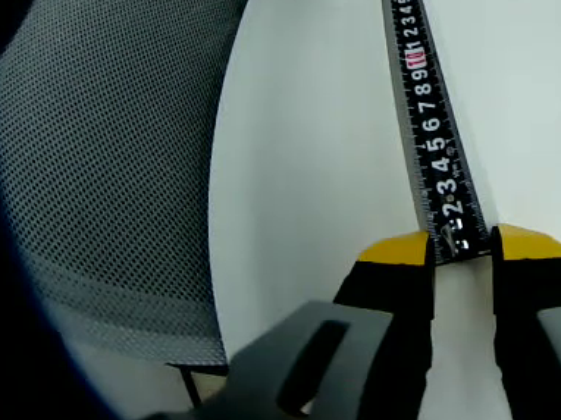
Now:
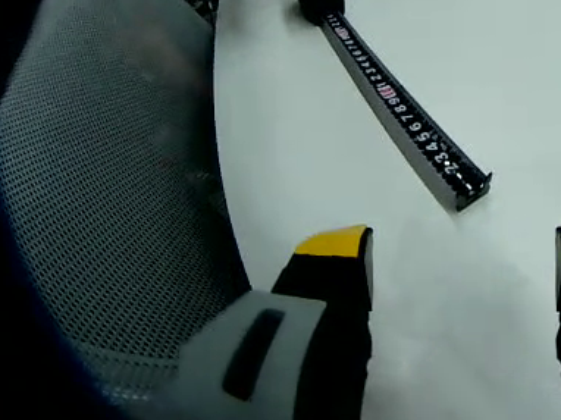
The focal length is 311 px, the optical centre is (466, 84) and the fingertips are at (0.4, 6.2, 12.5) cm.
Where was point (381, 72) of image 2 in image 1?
[419, 25]
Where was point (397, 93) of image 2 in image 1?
[428, 63]
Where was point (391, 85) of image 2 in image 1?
[425, 49]
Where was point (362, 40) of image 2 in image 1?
out of view
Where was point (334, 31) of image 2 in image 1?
out of view
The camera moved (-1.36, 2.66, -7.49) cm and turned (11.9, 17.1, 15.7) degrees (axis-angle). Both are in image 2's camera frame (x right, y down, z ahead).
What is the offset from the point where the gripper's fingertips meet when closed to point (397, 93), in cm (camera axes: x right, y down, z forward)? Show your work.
In image 1: (428, 63)
Lens distortion: small
Without the rotation = (428, 63) rotated by (-11.9, -17.1, -15.7) degrees = (331, 155)
Shift in x = 331 − 397 = -66 px
Pixels from centre = 331 − 466 = -135 px
Depth = (focal length × move right − pixels from centre × move ahead) / shift = (311 × (-1.36) − (-135) × (-7.49)) / (-66) = (-422.96 − 1011.15) / (-66) = -1434.11 / (-66) = 21.7 cm
Right of the camera = (x − centre x) × depth / focal length = (397 − 466) × 21.7 / 311 = -4.8 cm
Down from the camera = (y − centre y) × depth / focal length = (93 − 84) × 21.7 / 311 = 0.6 cm
Offset = (right, down, depth) − fingertips = (-4.8, 0.6, 21.7) − (0.4, 6.2, 12.5) = (-5.2, -5.6, 9.2) cm
Would closing now pinch that exact spot? no
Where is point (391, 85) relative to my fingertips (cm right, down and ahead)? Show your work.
In image 1: (425, 49)
Lens distortion: small
Without the rotation = (425, 49) rotated by (-11.9, -17.1, -15.7) degrees = (324, 141)
Shift in x = 324 − 391 = -67 px
Pixels from centre = 324 − 466 = -142 px
Depth = (focal length × move right − pixels from centre × move ahead) / shift = (311 × (-1.36) − (-142) × (-7.49)) / (-67) = (-422.96 − 1063.58) / (-67) = -1486.54 / (-67) = 22.2 cm
Right of the camera ≈ -5.5 cm
Down from the camera ≈ 0.1 cm
Offset = (right, down, depth) − fingertips = (-5.5, 0.1, 22.2) − (0.4, 6.2, 12.5) = (-5.9, -6.1, 9.7) cm
Would closing now pinch that exact spot? no
